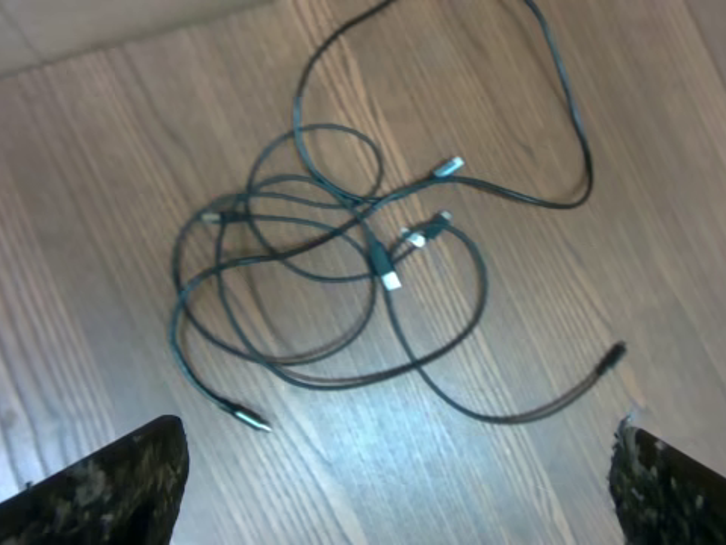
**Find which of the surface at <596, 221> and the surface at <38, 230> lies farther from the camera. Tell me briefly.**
The surface at <596, 221> is farther.

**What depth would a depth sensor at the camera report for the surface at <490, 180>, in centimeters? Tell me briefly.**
The depth is 44.3 cm.

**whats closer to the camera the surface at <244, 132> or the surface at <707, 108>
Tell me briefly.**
The surface at <244, 132> is closest.

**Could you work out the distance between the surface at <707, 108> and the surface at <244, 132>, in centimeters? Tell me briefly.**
Best guess: 47.9 cm.

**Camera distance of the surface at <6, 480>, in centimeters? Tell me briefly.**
Depth: 35.9 cm.

